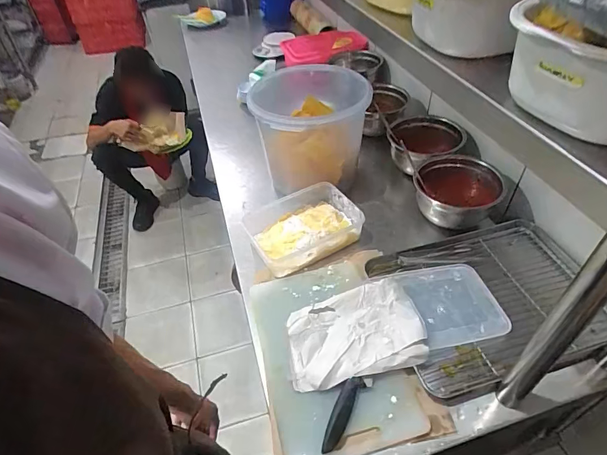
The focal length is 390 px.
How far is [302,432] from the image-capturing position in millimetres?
596

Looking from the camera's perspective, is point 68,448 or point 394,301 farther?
point 394,301

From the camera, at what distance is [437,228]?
2.983 ft

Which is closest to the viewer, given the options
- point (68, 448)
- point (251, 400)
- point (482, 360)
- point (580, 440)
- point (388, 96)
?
point (68, 448)

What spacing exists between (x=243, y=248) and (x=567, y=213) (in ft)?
2.367

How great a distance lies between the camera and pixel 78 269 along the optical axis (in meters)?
0.261

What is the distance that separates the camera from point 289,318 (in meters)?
0.728

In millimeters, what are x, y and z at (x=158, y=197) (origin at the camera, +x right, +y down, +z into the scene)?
(-872, -182, 2336)

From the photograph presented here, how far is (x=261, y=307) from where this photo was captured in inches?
31.39

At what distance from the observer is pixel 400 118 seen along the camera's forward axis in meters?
1.086

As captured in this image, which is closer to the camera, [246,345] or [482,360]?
[482,360]

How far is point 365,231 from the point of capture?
3.103ft

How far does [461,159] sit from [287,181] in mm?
450

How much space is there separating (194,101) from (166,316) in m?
1.178

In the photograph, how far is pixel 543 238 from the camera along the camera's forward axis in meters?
0.848

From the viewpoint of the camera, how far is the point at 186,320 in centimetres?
182.3

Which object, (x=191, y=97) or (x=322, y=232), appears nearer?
(x=322, y=232)

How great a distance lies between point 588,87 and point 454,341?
0.471m

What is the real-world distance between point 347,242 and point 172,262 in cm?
145.8

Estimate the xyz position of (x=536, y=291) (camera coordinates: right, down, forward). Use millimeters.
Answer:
(466, 128, 779)

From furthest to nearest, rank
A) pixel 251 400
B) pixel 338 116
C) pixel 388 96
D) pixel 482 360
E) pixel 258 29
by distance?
1. pixel 258 29
2. pixel 251 400
3. pixel 388 96
4. pixel 338 116
5. pixel 482 360

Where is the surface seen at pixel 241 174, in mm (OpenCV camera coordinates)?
(-179, -151, 1112)

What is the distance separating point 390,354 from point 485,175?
0.500 m
